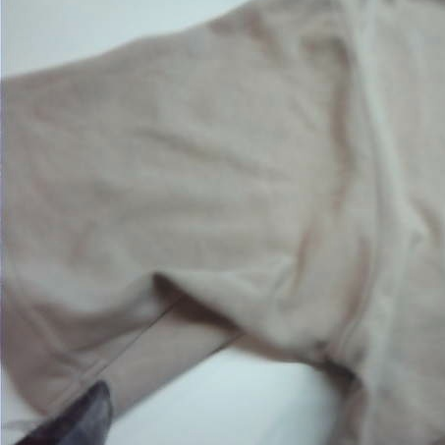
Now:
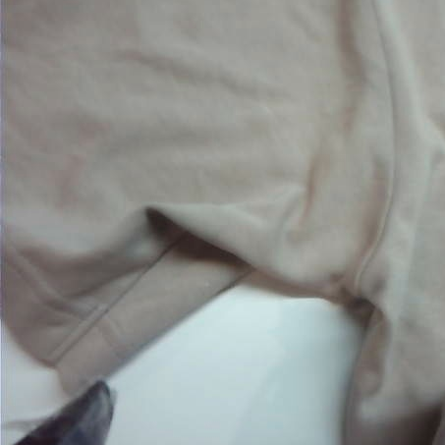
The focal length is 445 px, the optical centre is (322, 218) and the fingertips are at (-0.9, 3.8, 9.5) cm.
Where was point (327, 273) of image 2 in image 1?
[312, 340]
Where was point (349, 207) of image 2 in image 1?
[334, 280]
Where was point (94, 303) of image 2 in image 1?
[95, 358]
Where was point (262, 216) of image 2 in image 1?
[256, 284]
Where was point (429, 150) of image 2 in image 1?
[408, 232]
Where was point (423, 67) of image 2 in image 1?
[405, 159]
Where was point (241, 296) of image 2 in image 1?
[229, 358]
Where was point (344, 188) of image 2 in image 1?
[331, 262]
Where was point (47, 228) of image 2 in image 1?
[60, 286]
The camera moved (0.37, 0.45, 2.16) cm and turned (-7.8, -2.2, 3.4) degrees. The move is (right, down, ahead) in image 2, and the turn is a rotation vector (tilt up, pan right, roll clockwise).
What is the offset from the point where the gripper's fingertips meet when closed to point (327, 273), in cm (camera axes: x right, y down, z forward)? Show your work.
Match in image 1: (312, 340)
Lens distortion: small
Without the rotation = (312, 340) rotated by (7.8, 2.2, -3.4) degrees = (334, 277)
Parallax in x = 334 - 327 = 7 px, too small to triangulate
Depth by eye ≈ 18.2 cm
Right of the camera = (x - centre x) × depth / focal length = (327 - 322) × 18.2 / 445 = 0.2 cm
Down from the camera = (y - centre y) × depth / focal length = (273 - 218) × 18.2 / 445 = 2.2 cm
From the fingertips = (right, down, depth) - fingertips = (0.2, 2.2, 18.2) - (-0.9, 3.8, 9.5) = (1.1, -1.6, 8.7) cm
Would the fingertips close on that exact spot? no
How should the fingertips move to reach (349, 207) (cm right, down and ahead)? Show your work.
Match in image 1: (334, 280)
Lens distortion: small
Without the rotation = (334, 280) rotated by (7.8, 2.2, -3.4) degrees = (353, 218)
Parallax in y = 218 - 207 = 11 px
Pixels from centre = 218 - 218 = 0 px
Depth = (focal length × move down - pixels from centre × move ahead) / parallax = (445 × 0.45 - 0 × 2.16) / 11 = (200.25 - 0) / 11 = 200.25 / 11 = 18.2 cm
Right of the camera = (x - centre x) × depth / focal length = (349 - 322) × 18.2 / 445 = 1.1 cm
Down from the camera = (y - centre y) × depth / focal length = (207 - 218) × 18.2 / 445 = -0.4 cm
From the fingertips = (right, down, depth) - fingertips = (1.1, -0.4, 18.2) - (-0.9, 3.8, 9.5) = (2.0, -4.2, 8.7) cm
Would the fingertips close on that exact spot? no
